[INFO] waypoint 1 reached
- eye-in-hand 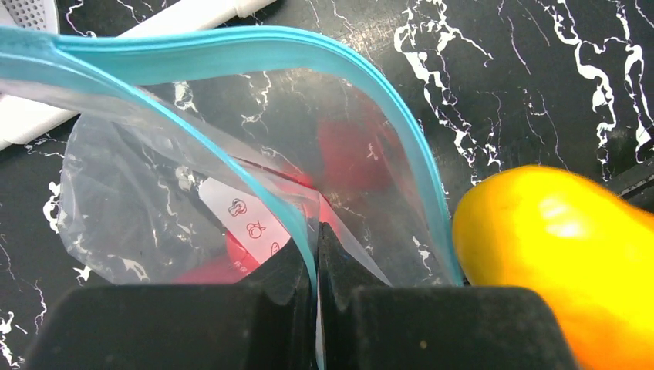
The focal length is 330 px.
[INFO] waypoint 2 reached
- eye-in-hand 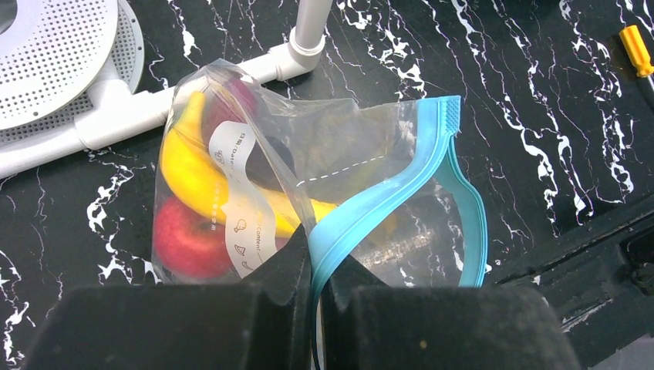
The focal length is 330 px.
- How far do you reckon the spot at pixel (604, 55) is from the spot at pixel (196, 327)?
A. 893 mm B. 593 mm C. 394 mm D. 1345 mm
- B
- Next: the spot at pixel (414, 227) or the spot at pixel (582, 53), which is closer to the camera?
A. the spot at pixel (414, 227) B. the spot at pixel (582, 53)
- A
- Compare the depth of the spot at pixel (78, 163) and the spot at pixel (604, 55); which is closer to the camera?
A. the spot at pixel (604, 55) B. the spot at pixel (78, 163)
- B
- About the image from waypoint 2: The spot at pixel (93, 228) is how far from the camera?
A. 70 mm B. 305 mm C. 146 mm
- B
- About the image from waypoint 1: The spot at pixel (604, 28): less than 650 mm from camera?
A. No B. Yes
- B
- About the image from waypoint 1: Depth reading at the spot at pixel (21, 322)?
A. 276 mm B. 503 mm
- A
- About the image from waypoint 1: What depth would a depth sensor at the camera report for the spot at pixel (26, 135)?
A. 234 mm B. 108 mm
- A
